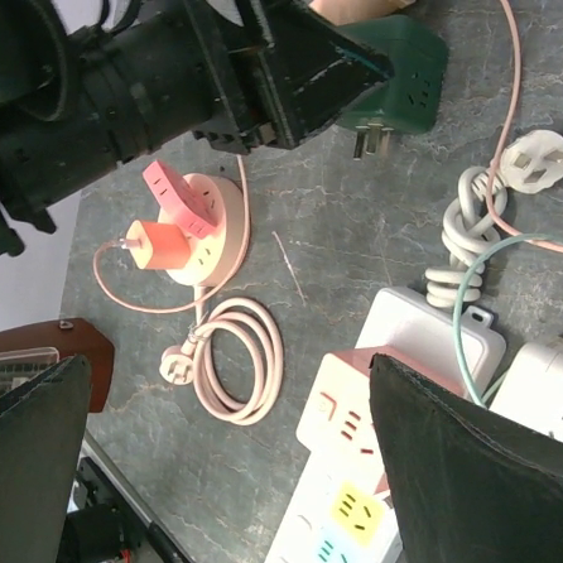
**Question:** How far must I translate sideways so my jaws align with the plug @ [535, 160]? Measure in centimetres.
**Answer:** right 16.0

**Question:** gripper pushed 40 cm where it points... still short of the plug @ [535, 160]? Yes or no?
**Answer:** no

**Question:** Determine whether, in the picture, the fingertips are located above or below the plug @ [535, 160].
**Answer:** below

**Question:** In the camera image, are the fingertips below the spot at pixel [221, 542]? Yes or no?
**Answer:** no

